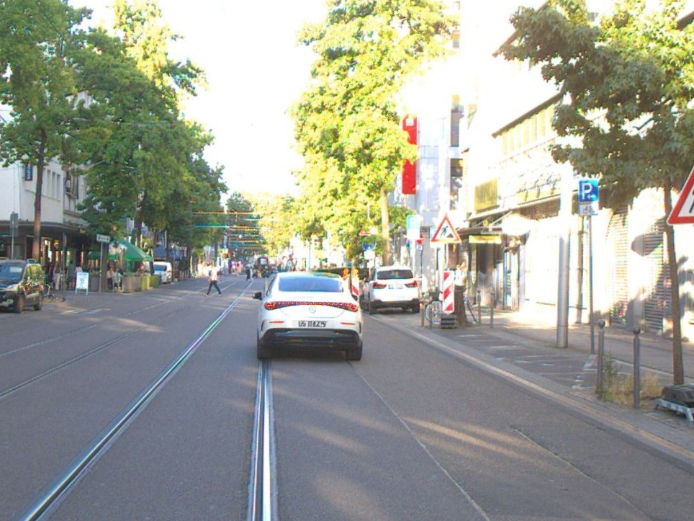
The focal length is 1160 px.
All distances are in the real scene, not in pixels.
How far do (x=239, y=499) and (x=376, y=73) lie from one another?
143ft

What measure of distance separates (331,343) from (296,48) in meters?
34.4

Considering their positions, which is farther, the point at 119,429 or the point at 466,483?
the point at 119,429

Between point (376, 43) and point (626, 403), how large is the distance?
125 feet

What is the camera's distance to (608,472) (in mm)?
9328

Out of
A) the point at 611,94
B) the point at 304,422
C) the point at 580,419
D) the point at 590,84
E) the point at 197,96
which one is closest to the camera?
the point at 304,422

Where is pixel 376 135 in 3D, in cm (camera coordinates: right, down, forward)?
(126, -502, 4918)

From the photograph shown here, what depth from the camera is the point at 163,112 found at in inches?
2703

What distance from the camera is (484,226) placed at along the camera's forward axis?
44.2 metres

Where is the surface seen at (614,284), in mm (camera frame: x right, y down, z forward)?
(7468, 637, 32923)

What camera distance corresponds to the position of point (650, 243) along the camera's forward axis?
29.7 meters

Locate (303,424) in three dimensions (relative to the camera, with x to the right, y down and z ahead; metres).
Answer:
(-0.43, 1.54, 11.44)

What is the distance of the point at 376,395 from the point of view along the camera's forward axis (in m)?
14.4

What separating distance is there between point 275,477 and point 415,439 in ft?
8.07

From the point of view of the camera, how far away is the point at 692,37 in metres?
14.6

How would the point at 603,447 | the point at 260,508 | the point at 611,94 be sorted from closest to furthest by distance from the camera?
the point at 260,508
the point at 603,447
the point at 611,94

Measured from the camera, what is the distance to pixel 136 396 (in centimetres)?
1367

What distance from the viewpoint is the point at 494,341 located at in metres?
25.9

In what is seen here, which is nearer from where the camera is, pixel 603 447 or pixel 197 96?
pixel 603 447

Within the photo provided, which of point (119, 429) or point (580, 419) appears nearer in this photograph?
point (119, 429)

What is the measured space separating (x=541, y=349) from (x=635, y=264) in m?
7.78

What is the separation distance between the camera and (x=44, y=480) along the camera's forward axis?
8.20 m

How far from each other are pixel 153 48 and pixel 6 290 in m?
28.4
